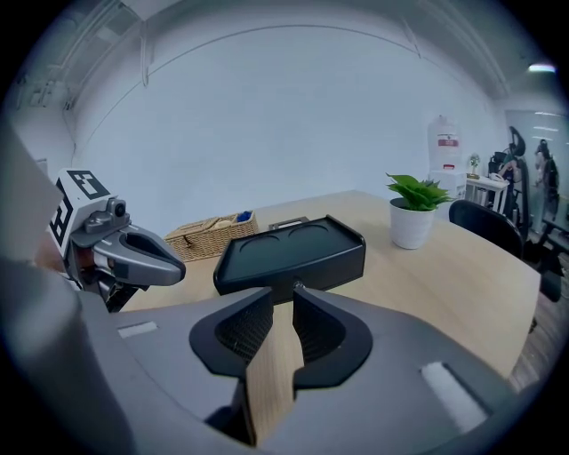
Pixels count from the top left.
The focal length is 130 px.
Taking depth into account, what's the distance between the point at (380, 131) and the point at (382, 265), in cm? 106.3 centimeters
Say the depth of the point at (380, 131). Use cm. 75.4 centimeters
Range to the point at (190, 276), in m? 0.308 meters
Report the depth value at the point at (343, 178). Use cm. 87.2 centimeters
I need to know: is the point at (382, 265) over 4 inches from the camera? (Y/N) Y
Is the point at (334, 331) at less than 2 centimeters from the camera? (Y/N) N
